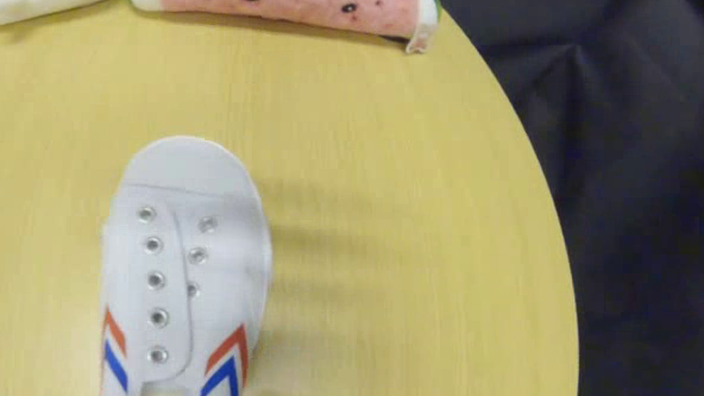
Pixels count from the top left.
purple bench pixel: Purple bench not visible.
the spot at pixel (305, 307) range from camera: 199 mm.
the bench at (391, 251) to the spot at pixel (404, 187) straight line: 59 mm.
